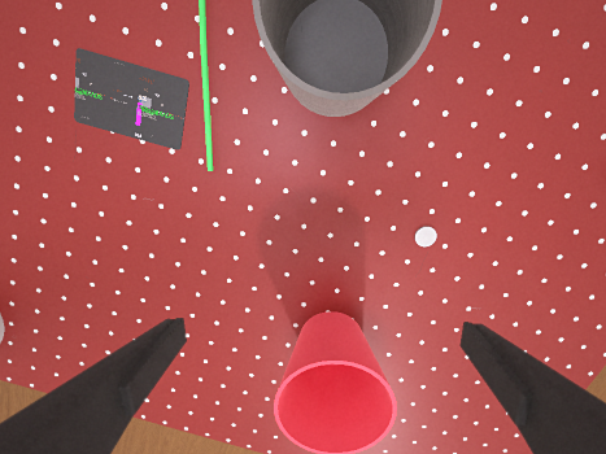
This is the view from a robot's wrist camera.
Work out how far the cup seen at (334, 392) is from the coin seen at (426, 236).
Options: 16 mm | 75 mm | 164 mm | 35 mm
164 mm
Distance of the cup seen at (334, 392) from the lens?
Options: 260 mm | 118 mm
260 mm
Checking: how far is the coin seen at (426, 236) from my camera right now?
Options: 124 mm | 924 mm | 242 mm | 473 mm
242 mm
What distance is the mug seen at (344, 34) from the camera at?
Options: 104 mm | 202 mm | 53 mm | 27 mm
202 mm
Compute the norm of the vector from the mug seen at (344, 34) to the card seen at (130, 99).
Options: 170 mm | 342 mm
170 mm
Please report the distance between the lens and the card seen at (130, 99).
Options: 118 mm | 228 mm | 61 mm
228 mm
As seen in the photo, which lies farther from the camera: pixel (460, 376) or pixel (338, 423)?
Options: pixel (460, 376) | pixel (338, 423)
pixel (460, 376)
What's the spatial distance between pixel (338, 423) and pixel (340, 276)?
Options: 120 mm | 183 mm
120 mm
